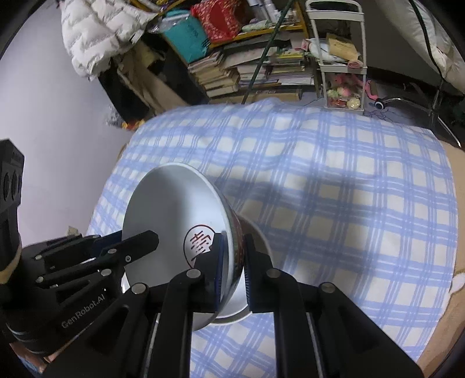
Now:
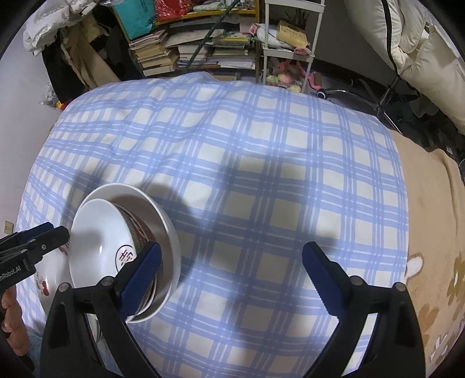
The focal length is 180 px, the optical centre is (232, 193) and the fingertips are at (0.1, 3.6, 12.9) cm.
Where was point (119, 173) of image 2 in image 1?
[210, 197]
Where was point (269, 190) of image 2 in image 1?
[344, 215]
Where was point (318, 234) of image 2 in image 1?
[382, 253]
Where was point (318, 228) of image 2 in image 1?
[381, 248]
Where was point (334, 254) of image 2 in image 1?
[393, 270]
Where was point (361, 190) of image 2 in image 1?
[418, 212]
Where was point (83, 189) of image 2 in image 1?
[170, 206]
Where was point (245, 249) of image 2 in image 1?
[323, 265]
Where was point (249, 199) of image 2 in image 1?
[328, 223]
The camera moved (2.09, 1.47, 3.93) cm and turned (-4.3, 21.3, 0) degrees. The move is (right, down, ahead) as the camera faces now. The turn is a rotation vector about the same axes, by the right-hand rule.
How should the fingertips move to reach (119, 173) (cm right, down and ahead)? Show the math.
Match in image 1: (210, 197)
Lens distortion: too large to triangulate
Estimated depth: about 21.8 cm
Right of the camera: about -16.1 cm
Down from the camera: about -2.8 cm
From the fingertips = (right, down, depth) - fingertips = (-16.1, -2.8, 21.8) - (0.1, 3.6, 12.9) = (-16.2, -6.4, 8.9) cm
If I closed now, would that point be between the fingertips? no
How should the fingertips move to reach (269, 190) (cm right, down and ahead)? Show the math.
Match in image 1: (344, 215)
Lens distortion: too large to triangulate
Estimated depth: about 19.5 cm
Right of the camera = (x - centre x) * depth / focal length = (269 - 232) * 19.5 / 180 = 4.0 cm
Down from the camera = (y - centre y) * depth / focal length = (190 - 193) * 19.5 / 180 = -0.3 cm
From the fingertips = (right, down, depth) - fingertips = (4.0, -0.3, 19.5) - (0.1, 3.6, 12.9) = (3.9, -3.9, 6.6) cm
If I closed now, would that point be between the fingertips? no
